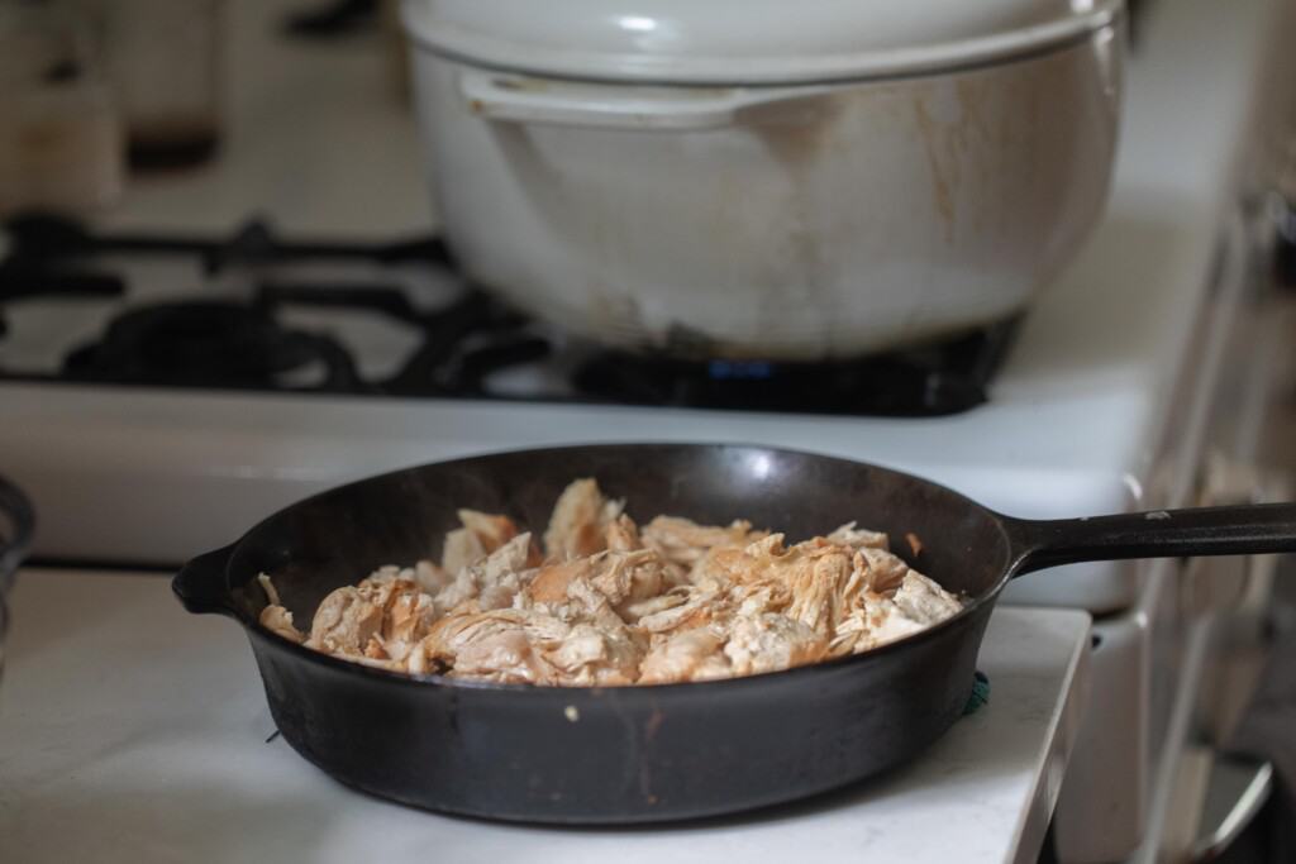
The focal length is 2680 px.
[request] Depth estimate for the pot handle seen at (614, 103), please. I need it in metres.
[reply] about 1.058 metres
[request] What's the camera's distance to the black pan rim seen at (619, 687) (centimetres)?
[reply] about 86.2 centimetres
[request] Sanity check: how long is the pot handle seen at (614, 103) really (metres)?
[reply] about 0.143 metres
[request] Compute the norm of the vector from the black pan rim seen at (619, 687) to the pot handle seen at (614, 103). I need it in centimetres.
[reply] about 28.9 centimetres
